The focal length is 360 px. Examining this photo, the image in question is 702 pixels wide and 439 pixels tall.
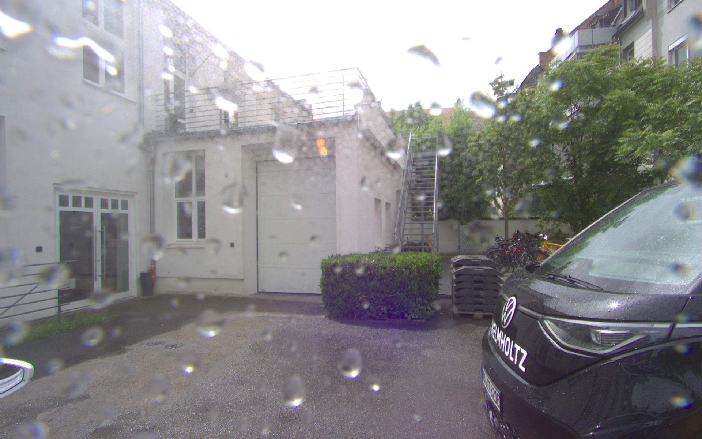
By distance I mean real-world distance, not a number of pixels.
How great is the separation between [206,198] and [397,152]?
252 inches

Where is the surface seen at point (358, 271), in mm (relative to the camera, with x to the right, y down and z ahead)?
(114, 728, 6023)

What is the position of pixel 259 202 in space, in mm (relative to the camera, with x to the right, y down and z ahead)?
(-2461, -602, 9557)

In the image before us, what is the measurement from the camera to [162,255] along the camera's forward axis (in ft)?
31.4

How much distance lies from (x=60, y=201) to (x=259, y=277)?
452 centimetres

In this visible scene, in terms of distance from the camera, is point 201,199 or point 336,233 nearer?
point 336,233

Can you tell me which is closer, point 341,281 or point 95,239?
point 341,281

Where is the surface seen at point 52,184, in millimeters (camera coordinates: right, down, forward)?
(-6056, -808, 7282)

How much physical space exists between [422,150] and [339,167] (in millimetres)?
11751

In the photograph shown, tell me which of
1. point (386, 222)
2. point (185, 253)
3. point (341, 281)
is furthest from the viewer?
point (386, 222)

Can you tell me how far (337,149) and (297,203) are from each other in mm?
1883

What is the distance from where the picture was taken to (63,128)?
7.51m

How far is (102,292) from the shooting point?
8400 millimetres

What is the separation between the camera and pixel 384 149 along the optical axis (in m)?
10.2

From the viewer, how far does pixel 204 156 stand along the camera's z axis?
1003cm

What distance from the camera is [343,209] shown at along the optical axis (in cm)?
819

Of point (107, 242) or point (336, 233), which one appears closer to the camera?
point (336, 233)

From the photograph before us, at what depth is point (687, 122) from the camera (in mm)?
10215

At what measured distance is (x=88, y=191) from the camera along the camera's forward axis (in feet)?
26.7

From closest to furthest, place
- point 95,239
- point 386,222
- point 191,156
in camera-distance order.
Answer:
point 95,239 → point 191,156 → point 386,222

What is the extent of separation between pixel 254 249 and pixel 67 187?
415 cm

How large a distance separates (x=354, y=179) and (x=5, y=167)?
21.7 ft

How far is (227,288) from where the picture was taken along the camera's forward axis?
9037 millimetres
